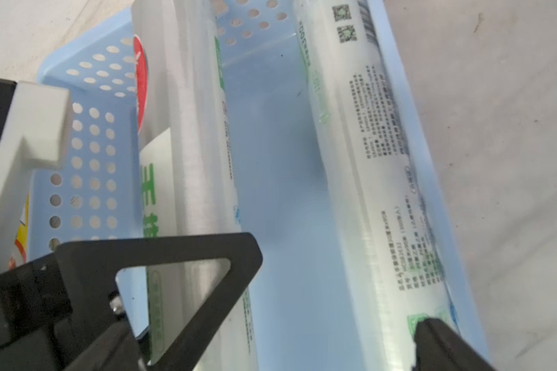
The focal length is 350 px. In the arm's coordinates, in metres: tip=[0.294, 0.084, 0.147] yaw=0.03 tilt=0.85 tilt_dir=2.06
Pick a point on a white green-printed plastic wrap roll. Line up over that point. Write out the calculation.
White green-printed plastic wrap roll: pixel (396, 281)
Going straight down, the gripper lands at: (358, 297)
Error right in the picture ≈ 0.021 m
Error up in the picture ≈ 0.008 m
Picture right, in the arm's axes = (cos(yaw), sin(yaw)) = (cos(0.03), sin(0.03)) = (1.000, 0.030)
Picture up, in the arm's axes = (-sin(yaw), cos(yaw)) = (-0.030, 1.000)
Move = error right × picture right + error up × picture up = 0.021 × (1.000, 0.030) + 0.008 × (-0.030, 1.000) = (0.021, 0.009) m
New position = tip + move = (0.294, 0.084) + (0.021, 0.009) = (0.315, 0.093) m
Distance to move = √(0.021² + 0.009²) = 0.023 m
Lined up already (within 0.02 m)? 0.023 ≥ 0.02, so no
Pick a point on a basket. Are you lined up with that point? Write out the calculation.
Basket: pixel (85, 202)
Going straight down, the gripper lands at: (358, 297)
Error right in the picture ≈ -0.207 m
Error up in the picture ≈ 0.053 m
Picture right, in the arm's axes = (cos(yaw), sin(yaw)) = (cos(0.03), sin(0.03)) = (1.000, 0.030)
Picture up, in the arm's axes = (-sin(yaw), cos(yaw)) = (-0.030, 1.000)
Move = error right × picture right + error up × picture up = -0.207 × (1.000, 0.030) + 0.053 × (-0.030, 1.000) = (-0.209, 0.047) m
New position = tip + move = (0.294, 0.084) + (-0.209, 0.047) = (0.085, 0.131) m
Distance to move = √((-0.209)² + 0.047²) = 0.214 m
Lined up (within 0.02 m)? 0.214 ≥ 0.02, so no
